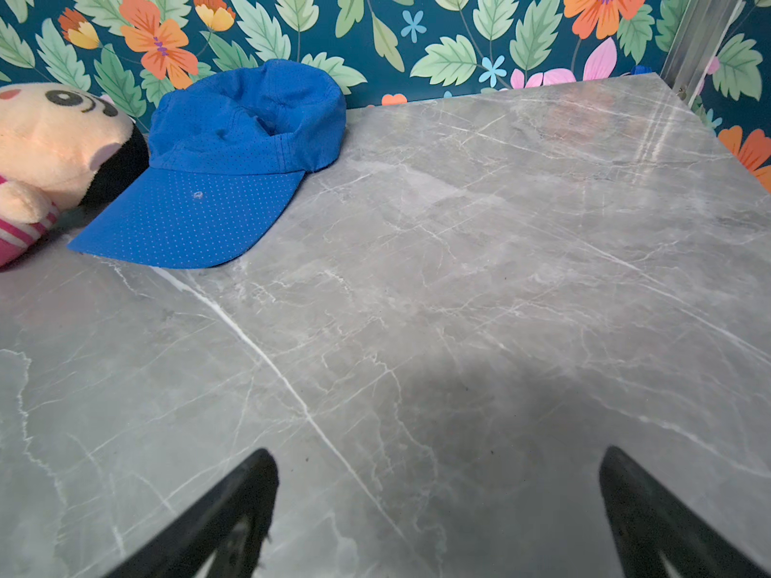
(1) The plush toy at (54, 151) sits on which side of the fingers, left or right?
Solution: left
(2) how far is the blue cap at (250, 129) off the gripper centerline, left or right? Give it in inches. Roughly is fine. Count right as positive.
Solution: -6
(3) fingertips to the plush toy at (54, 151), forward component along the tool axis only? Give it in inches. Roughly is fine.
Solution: 9
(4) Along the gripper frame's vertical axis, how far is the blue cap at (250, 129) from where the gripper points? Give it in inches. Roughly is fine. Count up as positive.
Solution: 3
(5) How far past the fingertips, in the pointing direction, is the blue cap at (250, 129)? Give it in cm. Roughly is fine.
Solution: 26
